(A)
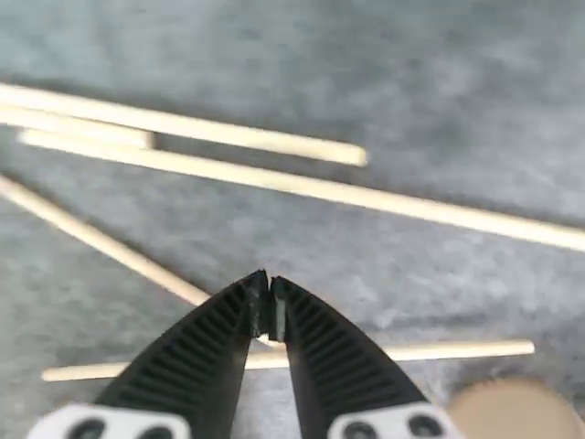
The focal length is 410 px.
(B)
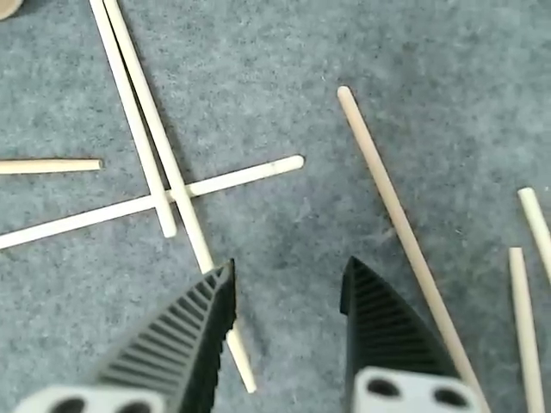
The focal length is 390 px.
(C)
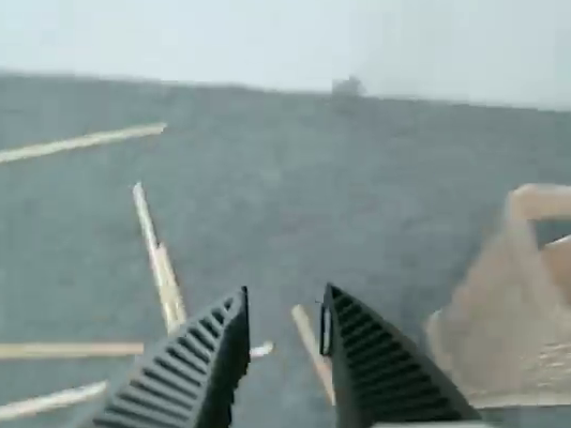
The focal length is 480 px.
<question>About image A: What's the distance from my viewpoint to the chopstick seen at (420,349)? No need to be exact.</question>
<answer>15 cm from the camera.</answer>
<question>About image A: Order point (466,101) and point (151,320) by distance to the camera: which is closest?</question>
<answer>Should be point (466,101).</answer>
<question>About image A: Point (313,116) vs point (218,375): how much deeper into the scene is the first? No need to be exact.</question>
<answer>My estimate is 3 cm.</answer>
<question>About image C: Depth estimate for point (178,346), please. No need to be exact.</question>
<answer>It's about 10 cm away.</answer>
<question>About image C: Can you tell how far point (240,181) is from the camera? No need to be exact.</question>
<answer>Depth: 42 cm.</answer>
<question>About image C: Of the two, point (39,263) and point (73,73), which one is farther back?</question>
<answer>My answer is point (73,73).</answer>
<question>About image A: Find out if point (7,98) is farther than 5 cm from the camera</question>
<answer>yes</answer>
